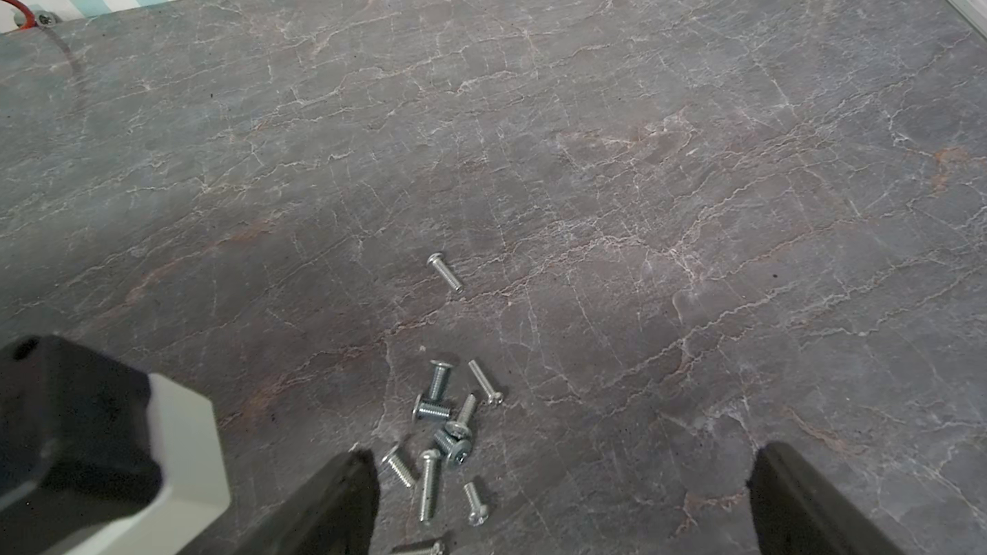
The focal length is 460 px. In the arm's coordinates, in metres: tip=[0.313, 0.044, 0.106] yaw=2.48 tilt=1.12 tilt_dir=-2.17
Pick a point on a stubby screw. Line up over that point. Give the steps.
Stubby screw: pixel (435, 259)
Spot straight below the gripper: (594, 537)
Offset right in the picture: about -0.078 m
Offset up in the picture: about 0.113 m
Picture right, in the arm's axes = (cos(yaw), sin(yaw)) = (cos(2.48), sin(2.48)) = (-0.789, 0.614)
Picture up, in the arm's axes = (-sin(yaw), cos(yaw)) = (-0.614, -0.789)
Move = offset right * picture right + offset up * picture up = -0.078 * (-0.789, 0.614) + 0.113 * (-0.614, -0.789) = (-0.008, -0.137) m
Goal = tip + move = (0.313, 0.044) + (-0.008, -0.137) = (0.305, -0.093) m
Length of the move = sqrt((-0.008)^2 + (-0.137)^2) = 0.137 m
Lined up before moving (within 0.02 m)? 0.137 >= 0.02, so no
